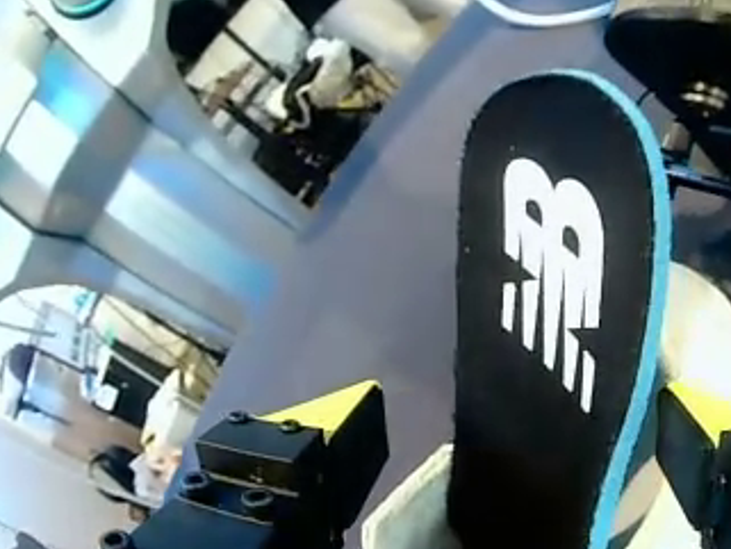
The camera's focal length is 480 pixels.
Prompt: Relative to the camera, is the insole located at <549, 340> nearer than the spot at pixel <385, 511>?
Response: Yes

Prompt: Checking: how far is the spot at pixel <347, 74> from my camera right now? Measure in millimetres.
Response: Close to 2083 millimetres.

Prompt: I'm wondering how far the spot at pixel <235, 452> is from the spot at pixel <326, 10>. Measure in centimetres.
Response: I'd say 122.7 centimetres.

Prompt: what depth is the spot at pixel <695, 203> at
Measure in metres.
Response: 0.206 metres, roughly.

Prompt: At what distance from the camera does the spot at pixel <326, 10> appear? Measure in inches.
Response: 43.1 inches.

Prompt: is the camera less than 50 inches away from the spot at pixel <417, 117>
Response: Yes

